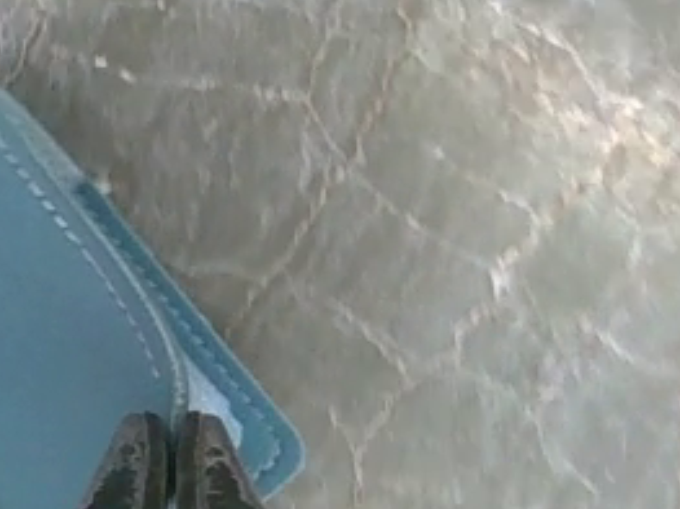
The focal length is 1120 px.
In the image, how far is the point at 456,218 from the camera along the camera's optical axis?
0.610 feet

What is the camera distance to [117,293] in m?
0.159

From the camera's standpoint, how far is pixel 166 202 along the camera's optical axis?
0.601 feet

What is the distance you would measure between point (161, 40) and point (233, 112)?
0.016 metres

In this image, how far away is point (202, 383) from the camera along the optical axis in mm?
168

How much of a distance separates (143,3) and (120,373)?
0.201 ft

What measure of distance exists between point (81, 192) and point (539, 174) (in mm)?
73

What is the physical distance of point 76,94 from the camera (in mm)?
180

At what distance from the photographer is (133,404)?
0.157 m

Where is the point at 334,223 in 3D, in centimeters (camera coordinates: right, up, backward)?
(-0.2, 0.5, -18.5)

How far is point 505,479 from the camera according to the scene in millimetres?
192

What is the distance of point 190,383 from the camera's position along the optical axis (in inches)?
6.39

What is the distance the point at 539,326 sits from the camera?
0.189 meters

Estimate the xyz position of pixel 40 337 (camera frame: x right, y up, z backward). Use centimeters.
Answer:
(-4.4, -1.2, -15.9)

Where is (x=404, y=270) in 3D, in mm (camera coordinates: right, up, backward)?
(10, -3, -187)
